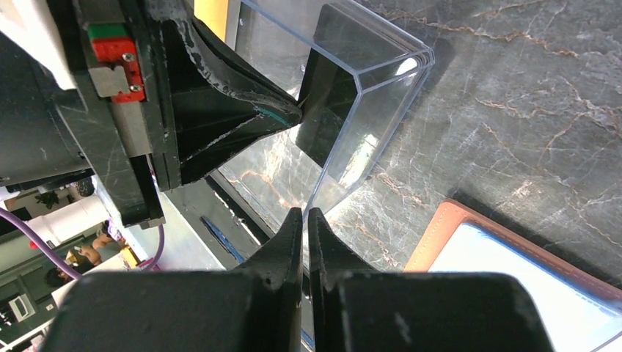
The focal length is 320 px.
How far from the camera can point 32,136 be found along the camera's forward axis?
8.9 centimetres

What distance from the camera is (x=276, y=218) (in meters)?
0.29

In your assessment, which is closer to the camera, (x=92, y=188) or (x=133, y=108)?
(x=133, y=108)

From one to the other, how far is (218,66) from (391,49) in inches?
3.06

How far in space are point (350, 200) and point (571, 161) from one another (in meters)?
0.12

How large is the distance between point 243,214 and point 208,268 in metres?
0.18

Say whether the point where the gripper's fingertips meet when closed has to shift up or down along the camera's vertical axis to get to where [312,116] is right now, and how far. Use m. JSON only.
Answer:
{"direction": "up", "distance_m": 0.052}

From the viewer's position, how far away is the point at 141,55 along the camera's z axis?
73 millimetres

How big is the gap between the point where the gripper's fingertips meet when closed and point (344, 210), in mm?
76

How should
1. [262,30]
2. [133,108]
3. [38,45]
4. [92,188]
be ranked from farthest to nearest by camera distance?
[92,188] > [262,30] > [133,108] > [38,45]

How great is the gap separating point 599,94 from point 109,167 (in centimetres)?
16.5

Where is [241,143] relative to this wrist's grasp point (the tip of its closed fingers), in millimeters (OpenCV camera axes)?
(-35, -35, 22)

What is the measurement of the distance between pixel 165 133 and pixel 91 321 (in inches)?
3.42

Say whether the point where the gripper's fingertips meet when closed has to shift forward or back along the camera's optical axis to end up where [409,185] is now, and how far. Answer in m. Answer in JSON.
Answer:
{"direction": "forward", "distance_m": 0.027}

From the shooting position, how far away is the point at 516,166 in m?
0.14

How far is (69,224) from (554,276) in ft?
3.23

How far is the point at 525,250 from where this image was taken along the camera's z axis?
0.462 ft

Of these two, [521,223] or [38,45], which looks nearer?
[38,45]

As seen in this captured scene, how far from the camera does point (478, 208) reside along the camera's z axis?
155 mm

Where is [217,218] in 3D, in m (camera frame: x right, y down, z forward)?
(-0.109, 0.049, 0.374)

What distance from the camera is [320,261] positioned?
0.08 m

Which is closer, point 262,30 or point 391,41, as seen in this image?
point 391,41

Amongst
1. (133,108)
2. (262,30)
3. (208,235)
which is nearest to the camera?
(133,108)

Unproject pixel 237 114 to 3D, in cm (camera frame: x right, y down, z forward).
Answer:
(-3.4, -3.0, 15.0)

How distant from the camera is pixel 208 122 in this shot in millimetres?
143

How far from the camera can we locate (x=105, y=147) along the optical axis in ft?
0.29

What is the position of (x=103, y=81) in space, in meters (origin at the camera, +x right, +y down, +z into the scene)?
(-0.046, -0.022, 0.070)
